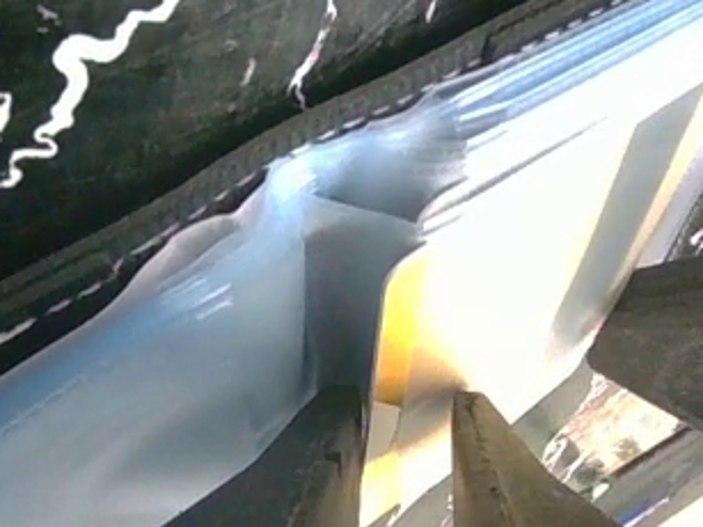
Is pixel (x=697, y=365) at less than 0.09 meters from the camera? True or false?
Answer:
false
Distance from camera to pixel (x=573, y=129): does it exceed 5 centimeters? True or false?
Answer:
true
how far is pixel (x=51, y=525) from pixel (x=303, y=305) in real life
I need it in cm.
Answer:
The distance is about 3.8 centimeters.
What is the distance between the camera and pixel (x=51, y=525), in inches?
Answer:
Its depth is about 4.3 inches.
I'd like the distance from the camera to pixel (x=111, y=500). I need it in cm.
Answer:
I'd estimate 11.7 centimeters.
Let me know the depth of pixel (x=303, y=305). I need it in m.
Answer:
The camera is 0.121 meters from pixel (x=303, y=305).
